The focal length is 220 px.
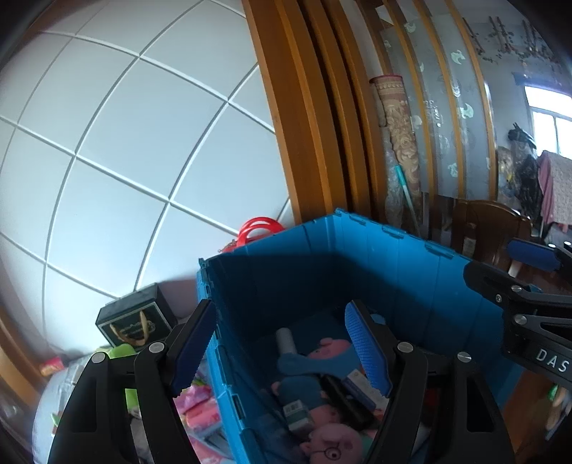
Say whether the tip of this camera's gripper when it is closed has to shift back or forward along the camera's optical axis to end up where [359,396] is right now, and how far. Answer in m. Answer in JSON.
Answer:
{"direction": "forward", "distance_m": 0.175}

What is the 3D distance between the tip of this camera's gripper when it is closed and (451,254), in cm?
33.2

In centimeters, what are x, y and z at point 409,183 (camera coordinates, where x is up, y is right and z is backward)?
(32.7, 68.8, -101.6)

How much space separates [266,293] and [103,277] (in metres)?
0.625

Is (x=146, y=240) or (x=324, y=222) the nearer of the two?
(x=324, y=222)

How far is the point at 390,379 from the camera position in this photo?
0.061 meters

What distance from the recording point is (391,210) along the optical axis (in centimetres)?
100.4

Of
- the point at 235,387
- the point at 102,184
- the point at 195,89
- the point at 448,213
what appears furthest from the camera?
the point at 448,213

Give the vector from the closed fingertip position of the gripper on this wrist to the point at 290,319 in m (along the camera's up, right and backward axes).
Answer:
(-0.193, 0.024, -0.508)

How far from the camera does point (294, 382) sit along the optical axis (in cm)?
38.6

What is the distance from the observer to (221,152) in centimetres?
72.4

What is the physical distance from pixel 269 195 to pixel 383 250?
52.8 centimetres

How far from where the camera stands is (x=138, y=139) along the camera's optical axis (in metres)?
0.568

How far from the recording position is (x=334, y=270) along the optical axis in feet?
2.150

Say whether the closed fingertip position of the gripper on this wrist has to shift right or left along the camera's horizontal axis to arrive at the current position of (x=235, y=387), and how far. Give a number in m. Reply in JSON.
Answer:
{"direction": "left", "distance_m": 0.048}

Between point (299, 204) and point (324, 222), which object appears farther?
point (299, 204)

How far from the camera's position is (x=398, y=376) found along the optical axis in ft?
0.205

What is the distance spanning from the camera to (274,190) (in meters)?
0.861

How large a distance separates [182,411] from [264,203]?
75.7 centimetres

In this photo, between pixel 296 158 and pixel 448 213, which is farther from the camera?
pixel 448 213

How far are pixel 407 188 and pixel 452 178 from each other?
1.306ft

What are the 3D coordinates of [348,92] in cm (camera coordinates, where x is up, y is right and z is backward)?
(62.5, 27.2, -72.2)

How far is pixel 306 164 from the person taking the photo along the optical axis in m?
0.776

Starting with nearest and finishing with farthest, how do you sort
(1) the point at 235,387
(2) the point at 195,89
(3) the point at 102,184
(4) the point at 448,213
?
1. (1) the point at 235,387
2. (3) the point at 102,184
3. (2) the point at 195,89
4. (4) the point at 448,213

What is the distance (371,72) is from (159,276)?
1.537 metres

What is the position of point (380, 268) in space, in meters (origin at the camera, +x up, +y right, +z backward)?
(-0.058, 0.233, -0.481)

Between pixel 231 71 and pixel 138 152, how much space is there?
1.506 ft
